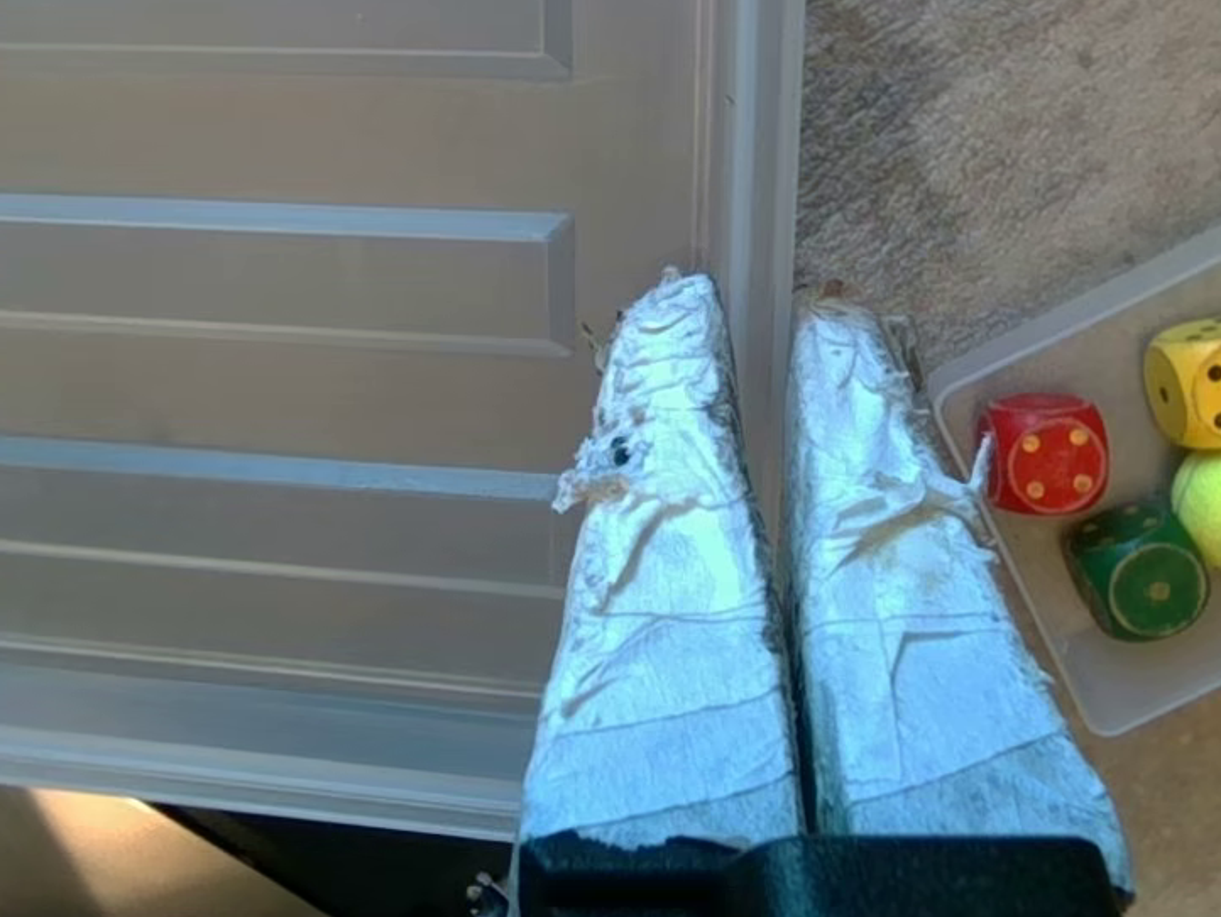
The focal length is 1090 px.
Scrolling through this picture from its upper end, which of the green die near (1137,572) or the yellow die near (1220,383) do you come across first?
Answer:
the yellow die
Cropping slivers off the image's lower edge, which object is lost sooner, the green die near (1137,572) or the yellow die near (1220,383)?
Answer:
the green die
